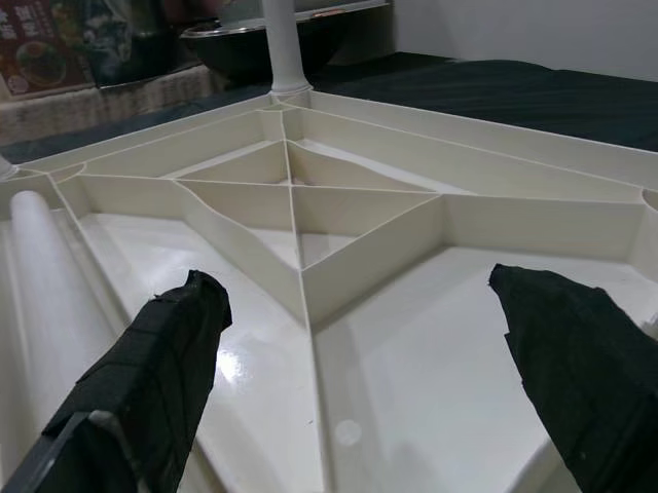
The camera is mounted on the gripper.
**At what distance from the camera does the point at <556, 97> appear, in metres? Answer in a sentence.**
The distance from the camera to the point at <556, 97> is 0.441 m.

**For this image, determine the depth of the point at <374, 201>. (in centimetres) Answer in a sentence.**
Along the camera's viewing axis, the point at <374, 201> is 24.2 cm out.

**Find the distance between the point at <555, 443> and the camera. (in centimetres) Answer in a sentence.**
Measured from the camera, the point at <555, 443> is 7.9 cm away.

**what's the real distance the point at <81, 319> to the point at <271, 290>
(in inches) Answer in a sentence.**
Measured point to point, the point at <81, 319> and the point at <271, 290> are 3.3 in apart.

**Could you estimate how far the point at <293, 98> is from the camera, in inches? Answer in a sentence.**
The point at <293, 98> sits 18.2 in from the camera.

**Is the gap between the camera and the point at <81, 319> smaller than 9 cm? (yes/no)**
No.

